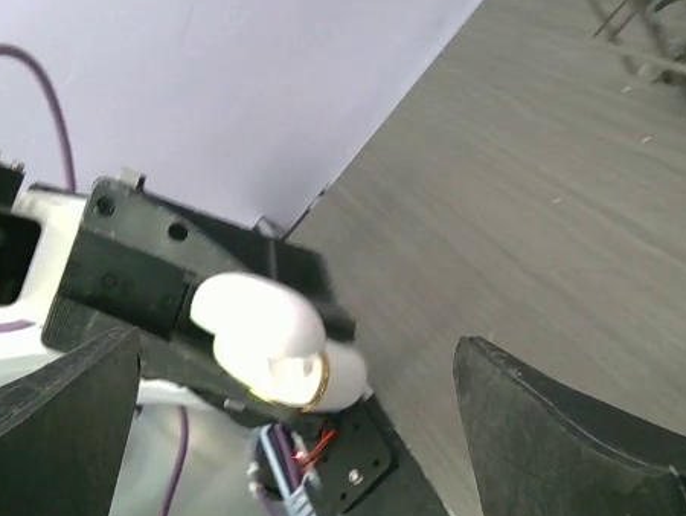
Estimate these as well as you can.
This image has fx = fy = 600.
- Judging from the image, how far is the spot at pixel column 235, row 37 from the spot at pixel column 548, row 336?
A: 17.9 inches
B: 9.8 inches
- A: 17.9 inches
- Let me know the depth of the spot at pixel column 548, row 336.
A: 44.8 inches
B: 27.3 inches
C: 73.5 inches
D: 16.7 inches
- D: 16.7 inches
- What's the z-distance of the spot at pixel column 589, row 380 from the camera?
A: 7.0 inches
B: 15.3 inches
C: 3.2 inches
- B: 15.3 inches
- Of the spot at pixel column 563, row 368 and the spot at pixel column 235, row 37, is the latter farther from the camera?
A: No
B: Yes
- B: Yes
